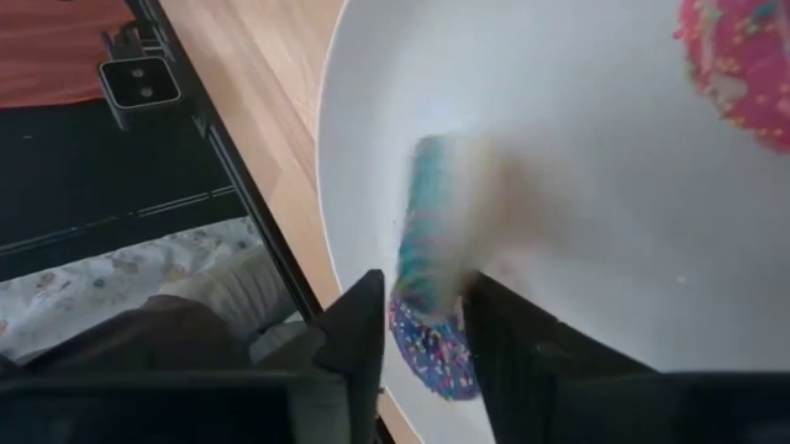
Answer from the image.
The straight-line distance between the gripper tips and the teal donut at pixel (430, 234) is 2 centimetres.
